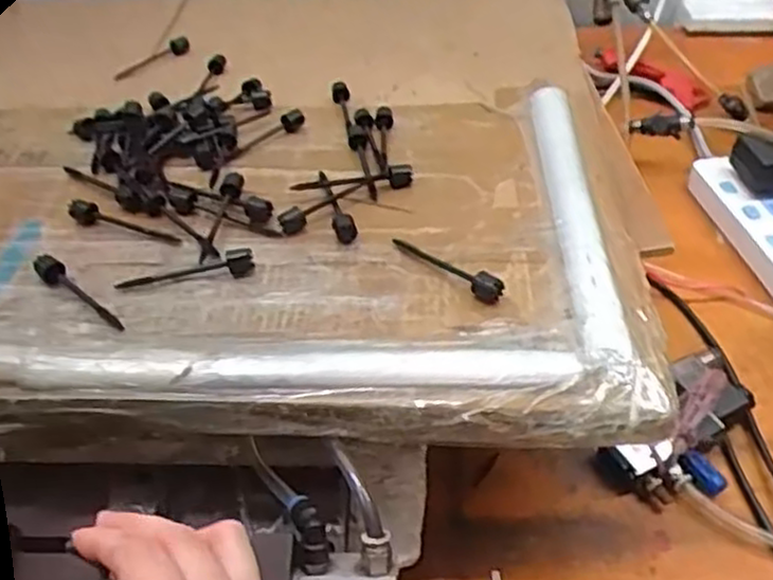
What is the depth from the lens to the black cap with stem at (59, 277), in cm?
49.0
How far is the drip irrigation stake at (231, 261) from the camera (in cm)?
50.3
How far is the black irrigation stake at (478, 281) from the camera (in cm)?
49.1
